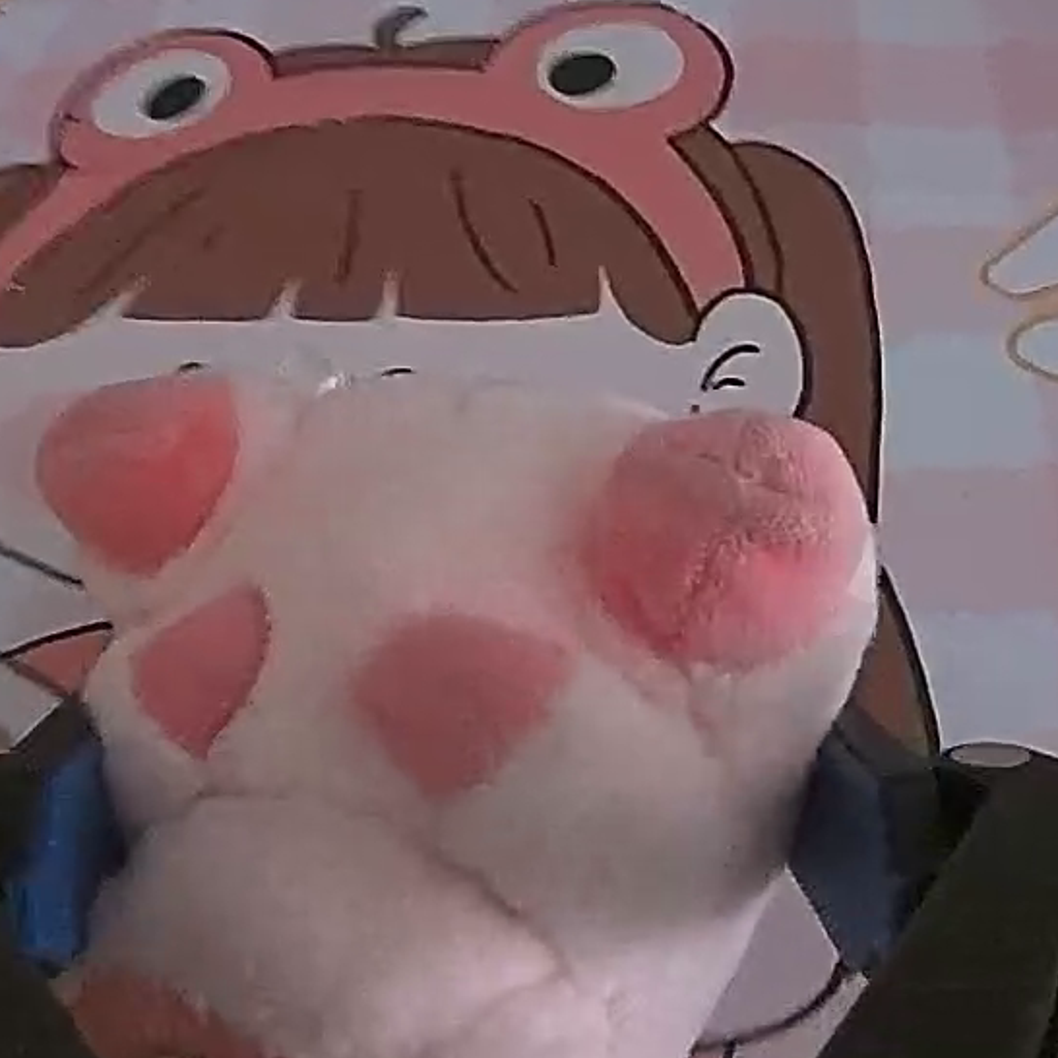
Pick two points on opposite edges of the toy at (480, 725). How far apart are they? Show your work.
Physical size: about 5.8 cm
Endpoints: (101, 736), (835, 715)
Size in pixels = sqrt((835 - 101)^2 + (736 - 715)^2) = 734 px
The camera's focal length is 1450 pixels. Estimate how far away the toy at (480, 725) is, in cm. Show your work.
Distance from the camera = focal length * physical size / size in pixels = 1450 * 5.8 / 734 = 11.5 cm
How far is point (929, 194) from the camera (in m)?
0.25
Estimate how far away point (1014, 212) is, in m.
0.25
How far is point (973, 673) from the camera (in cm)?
19.0
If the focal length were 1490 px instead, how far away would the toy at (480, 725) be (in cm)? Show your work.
Distance from the camera = focal length * physical size / size in pixels = 1490 * 5.8 / 734 = 11.8 cm
